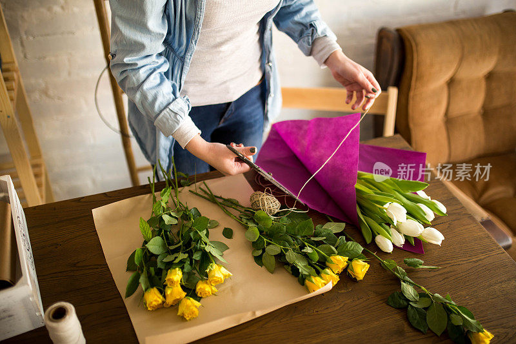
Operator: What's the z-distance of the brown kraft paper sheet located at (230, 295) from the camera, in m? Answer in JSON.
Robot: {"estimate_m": 1.079}
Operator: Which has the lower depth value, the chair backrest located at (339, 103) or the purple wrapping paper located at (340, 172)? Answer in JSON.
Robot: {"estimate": "purple wrapping paper"}
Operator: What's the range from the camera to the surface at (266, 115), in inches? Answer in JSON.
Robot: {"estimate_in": 65.2}
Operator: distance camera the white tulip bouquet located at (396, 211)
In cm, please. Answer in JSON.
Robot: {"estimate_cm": 120.2}
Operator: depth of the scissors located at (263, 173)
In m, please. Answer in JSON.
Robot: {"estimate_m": 1.185}
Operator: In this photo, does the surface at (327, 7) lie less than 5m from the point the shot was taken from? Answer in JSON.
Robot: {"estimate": true}
